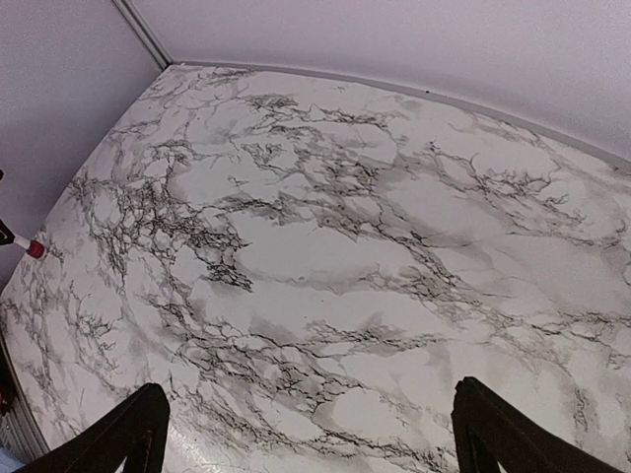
**is the spot at pixel column 277, row 348 more distant from the lens than the spot at pixel column 461, row 346**
Yep.

**Taking 1400 mm as the threshold, is the spot at pixel column 47, row 153 beyond it from the camera?**
Nope.

**What is the distance between the camera and the spot at pixel column 455, row 89? Measure in millimeters. Just the number.**
400

